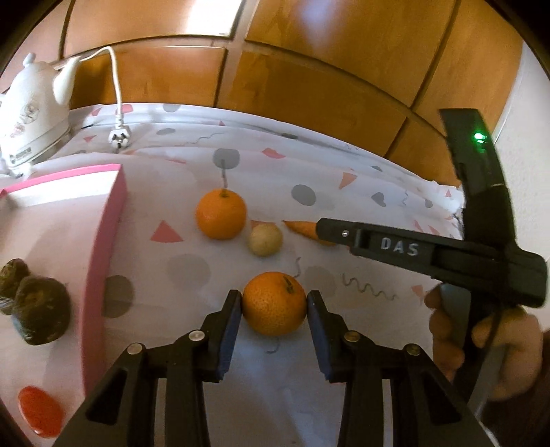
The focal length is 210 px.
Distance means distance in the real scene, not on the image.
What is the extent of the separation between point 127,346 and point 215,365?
0.069 m

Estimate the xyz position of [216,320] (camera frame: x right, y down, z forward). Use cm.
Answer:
(-2.5, 3.6, 8.6)

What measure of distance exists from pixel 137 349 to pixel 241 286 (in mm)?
87

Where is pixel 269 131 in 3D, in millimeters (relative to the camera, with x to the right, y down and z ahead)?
(-6, -188, 335)

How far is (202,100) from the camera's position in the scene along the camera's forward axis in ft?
0.969

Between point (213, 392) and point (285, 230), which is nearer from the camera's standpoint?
point (213, 392)

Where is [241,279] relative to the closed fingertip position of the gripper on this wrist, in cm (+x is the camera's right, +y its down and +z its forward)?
(-2.2, -0.7, 1.5)

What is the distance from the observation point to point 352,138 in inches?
14.97

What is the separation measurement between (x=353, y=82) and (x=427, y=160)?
30.7 centimetres

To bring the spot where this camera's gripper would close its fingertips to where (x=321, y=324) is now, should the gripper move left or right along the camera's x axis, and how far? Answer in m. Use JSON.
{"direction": "right", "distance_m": 0.021}

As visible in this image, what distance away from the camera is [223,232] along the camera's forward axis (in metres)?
0.153

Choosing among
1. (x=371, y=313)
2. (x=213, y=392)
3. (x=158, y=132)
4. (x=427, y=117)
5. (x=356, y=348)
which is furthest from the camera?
(x=427, y=117)

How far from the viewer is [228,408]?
84mm

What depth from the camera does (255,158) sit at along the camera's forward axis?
22.8 cm

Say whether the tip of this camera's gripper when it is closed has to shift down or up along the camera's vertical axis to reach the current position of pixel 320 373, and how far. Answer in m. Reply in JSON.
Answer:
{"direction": "down", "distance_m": 0.051}

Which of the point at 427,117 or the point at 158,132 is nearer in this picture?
the point at 158,132

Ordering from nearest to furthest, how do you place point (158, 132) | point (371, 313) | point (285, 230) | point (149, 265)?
point (149, 265) < point (371, 313) < point (285, 230) < point (158, 132)

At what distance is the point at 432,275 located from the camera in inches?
2.87

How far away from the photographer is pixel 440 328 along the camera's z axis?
9.1 cm

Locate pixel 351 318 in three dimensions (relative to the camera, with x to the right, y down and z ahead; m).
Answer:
(0.061, 0.062, 0.150)

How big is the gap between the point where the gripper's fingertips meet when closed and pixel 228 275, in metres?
0.035

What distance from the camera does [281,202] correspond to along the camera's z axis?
0.220 m

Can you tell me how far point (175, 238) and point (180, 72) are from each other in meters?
0.308

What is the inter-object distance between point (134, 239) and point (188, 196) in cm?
6.6

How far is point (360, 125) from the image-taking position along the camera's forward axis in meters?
0.359

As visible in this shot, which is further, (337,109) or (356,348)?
(337,109)

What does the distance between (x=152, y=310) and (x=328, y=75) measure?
41.3 centimetres
